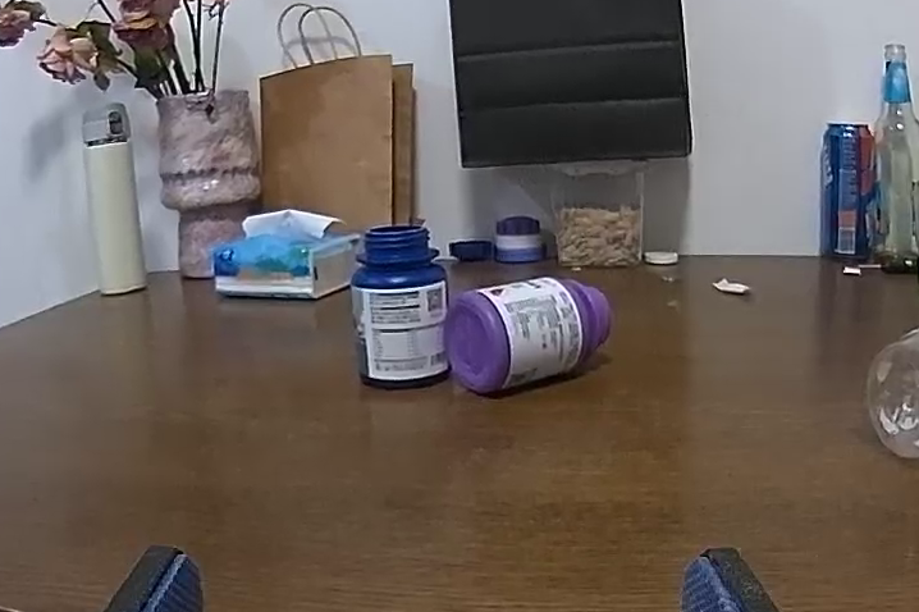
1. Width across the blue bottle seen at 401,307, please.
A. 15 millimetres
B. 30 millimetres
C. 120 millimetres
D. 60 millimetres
D
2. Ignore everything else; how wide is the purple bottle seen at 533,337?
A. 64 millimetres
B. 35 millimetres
A
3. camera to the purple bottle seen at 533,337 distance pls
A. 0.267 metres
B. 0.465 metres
B
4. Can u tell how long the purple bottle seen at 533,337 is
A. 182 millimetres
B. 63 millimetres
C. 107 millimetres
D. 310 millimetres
C
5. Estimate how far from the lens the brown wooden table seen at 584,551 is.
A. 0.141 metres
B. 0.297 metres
B
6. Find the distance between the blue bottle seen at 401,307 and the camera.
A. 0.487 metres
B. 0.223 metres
A
